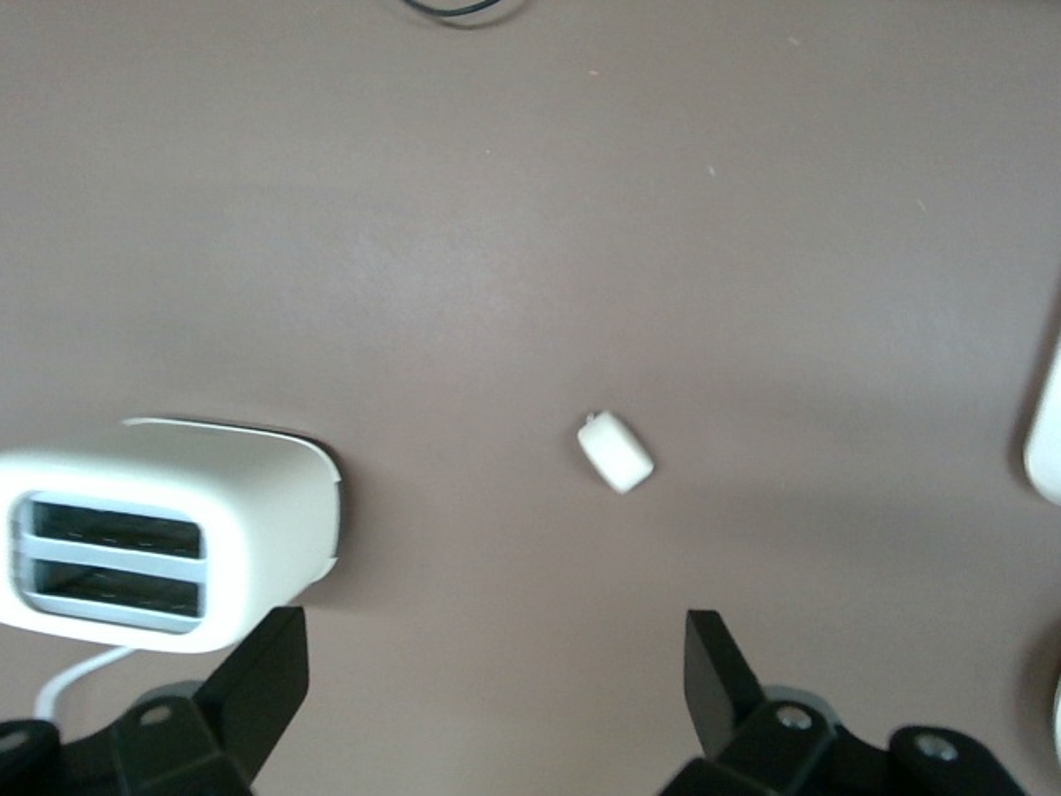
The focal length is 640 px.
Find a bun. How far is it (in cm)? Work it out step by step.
Location: (615, 451)
Endpoints: (587, 415), (638, 483)
Size in pixels = sqrt((638 - 587)**2 + (483 - 415)**2) = 85 px
Physical size ~ 7.0 cm
Depth = focal length * physical size / size in pixels = 640 * 7.0 / 85 = 52.7 cm
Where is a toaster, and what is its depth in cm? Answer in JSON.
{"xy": [148, 541], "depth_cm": 44.8}
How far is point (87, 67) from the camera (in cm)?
56.0
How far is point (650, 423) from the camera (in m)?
0.541
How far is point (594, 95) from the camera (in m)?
0.516
